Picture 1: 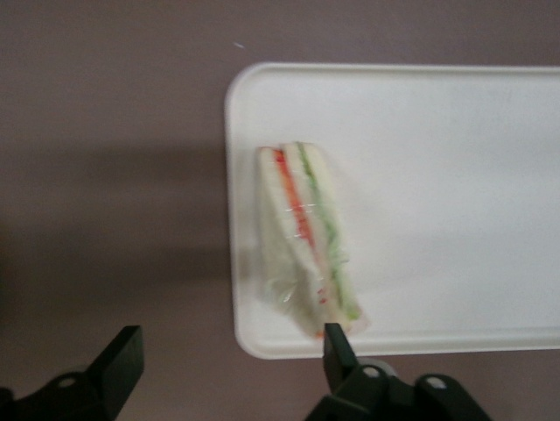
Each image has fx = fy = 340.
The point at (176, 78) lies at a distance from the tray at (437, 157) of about 22.7 centimetres.
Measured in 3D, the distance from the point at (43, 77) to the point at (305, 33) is 20.5 centimetres.
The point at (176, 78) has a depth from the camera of 26.6 centimetres.
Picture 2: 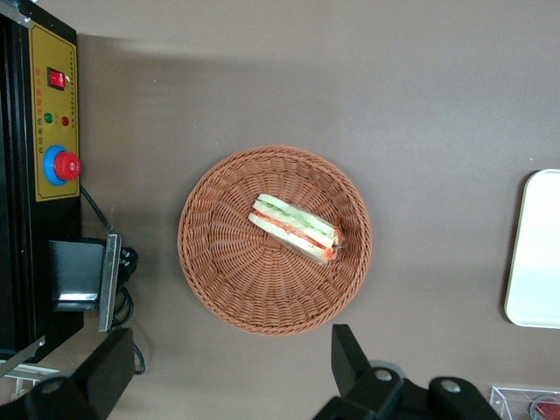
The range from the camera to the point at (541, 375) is 59.7 centimetres.
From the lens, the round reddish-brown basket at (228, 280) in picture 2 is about 56.6 centimetres away.
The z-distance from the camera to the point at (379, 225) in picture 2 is 56.4 centimetres.
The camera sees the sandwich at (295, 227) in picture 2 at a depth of 46.7 centimetres.
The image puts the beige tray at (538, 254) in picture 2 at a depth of 56.3 centimetres.
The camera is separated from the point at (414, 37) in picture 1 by 26.6 centimetres.
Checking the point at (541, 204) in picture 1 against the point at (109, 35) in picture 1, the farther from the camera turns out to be the point at (541, 204) in picture 1.
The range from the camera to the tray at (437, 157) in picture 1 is 29.4 centimetres.
